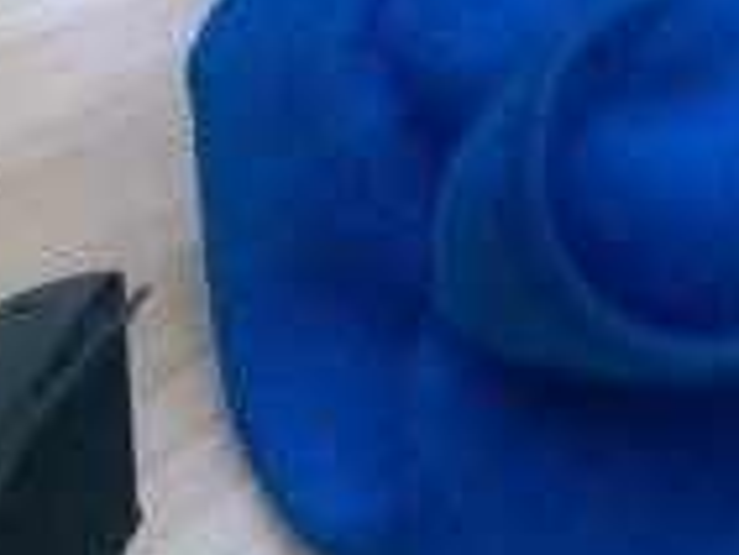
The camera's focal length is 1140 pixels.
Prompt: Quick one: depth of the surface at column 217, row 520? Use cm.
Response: 17.0 centimeters

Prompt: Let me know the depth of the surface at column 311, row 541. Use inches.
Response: 6.5 inches

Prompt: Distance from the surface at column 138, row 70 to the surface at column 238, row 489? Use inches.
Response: 3.7 inches

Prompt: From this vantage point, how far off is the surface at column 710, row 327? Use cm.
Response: 13.0 centimeters

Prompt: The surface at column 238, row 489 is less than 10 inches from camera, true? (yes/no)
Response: Yes

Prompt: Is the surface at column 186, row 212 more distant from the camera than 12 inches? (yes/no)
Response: No

